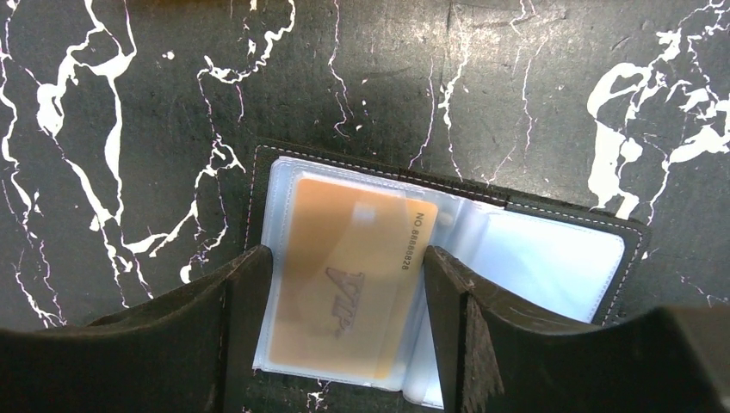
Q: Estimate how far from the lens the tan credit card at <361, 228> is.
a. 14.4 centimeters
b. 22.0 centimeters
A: a
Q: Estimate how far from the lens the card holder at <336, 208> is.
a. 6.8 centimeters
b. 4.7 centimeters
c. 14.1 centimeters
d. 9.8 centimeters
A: c
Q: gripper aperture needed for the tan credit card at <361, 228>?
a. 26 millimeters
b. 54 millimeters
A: b
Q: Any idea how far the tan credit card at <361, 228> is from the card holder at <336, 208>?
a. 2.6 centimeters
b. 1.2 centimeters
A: b
